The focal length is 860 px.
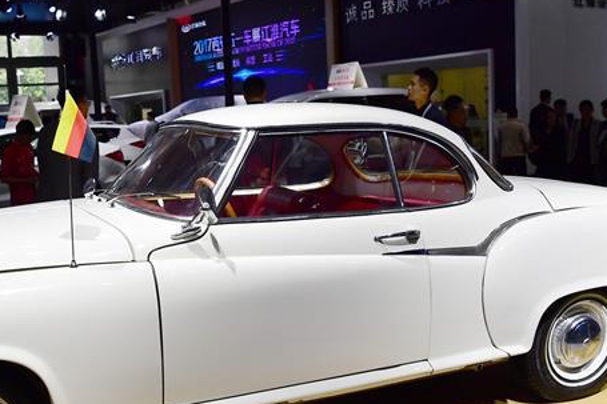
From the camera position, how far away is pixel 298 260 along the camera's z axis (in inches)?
146

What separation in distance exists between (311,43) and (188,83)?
5.73 meters

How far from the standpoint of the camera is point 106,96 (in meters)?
27.7

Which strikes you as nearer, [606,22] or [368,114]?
[368,114]

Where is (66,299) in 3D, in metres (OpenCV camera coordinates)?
(-0.90, 0.37, 3.24)

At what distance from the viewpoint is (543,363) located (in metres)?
4.47

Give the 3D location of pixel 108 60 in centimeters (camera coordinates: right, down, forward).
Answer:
(-634, -459, 2819)

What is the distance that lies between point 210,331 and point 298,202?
932 mm

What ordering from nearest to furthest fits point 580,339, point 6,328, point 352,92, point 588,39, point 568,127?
point 6,328 → point 580,339 → point 352,92 → point 568,127 → point 588,39

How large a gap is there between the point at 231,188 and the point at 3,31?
29.9 metres

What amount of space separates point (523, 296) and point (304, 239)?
1245mm

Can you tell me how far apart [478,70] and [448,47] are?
0.65 meters

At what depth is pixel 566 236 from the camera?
4.42 metres

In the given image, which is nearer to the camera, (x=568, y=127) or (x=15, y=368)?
(x=15, y=368)

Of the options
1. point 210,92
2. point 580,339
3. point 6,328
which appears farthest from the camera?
point 210,92

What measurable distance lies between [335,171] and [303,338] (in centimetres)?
105

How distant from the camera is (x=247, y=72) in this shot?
20.7 meters

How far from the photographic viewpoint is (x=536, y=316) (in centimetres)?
435

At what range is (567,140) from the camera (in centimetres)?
1221

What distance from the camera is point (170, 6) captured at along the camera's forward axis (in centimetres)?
2909

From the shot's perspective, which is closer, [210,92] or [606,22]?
[606,22]

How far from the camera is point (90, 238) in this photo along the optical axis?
348 cm

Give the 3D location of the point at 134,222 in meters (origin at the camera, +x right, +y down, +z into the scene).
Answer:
(-0.72, 0.09, 3.65)
